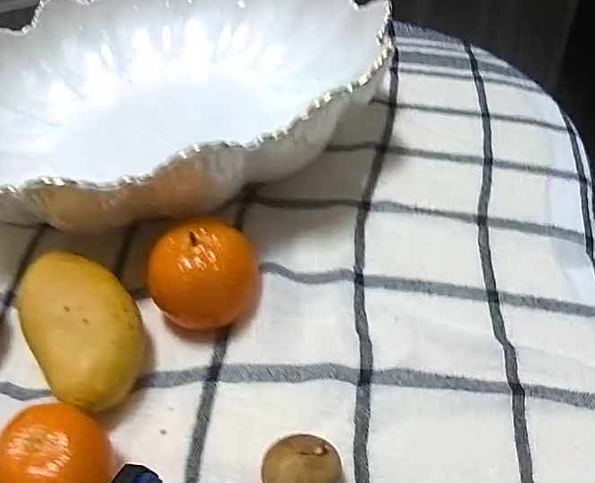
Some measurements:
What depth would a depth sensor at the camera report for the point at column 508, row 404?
20.3 centimeters

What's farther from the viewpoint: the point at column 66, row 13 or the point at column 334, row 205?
The point at column 66, row 13

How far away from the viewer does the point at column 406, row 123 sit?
35.0 centimeters

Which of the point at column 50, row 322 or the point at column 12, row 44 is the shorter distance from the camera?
The point at column 50, row 322

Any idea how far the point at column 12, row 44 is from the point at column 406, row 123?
29.1 centimeters

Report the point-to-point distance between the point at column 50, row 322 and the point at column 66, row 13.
28.9 centimeters

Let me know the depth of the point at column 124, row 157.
32.4 centimeters

